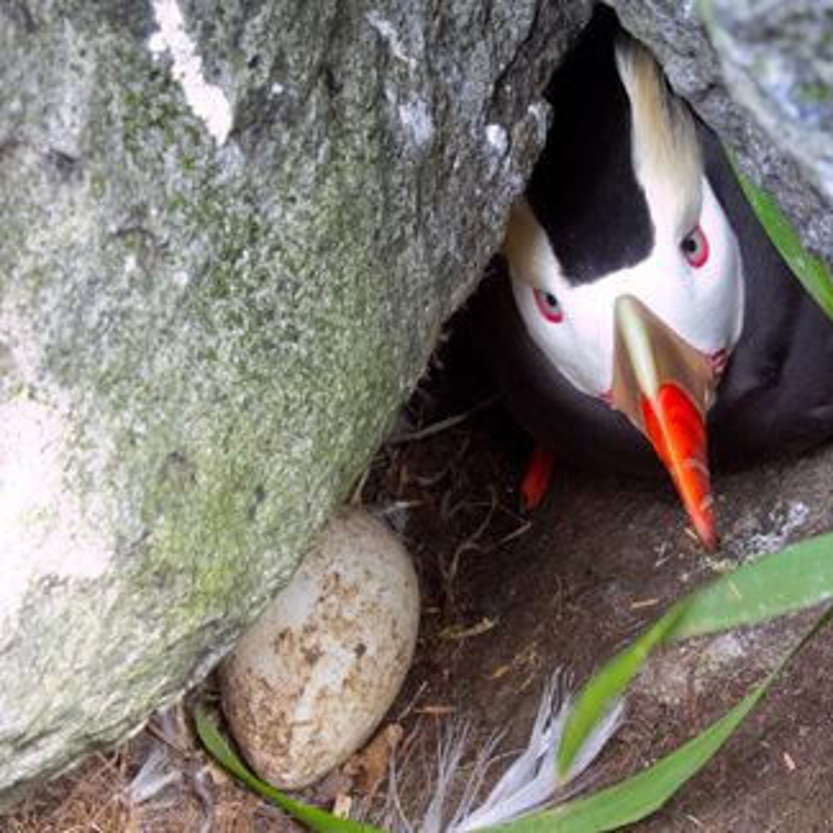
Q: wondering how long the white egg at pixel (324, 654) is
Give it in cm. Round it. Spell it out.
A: seven centimetres
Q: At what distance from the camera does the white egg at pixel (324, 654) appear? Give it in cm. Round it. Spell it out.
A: forty-three centimetres
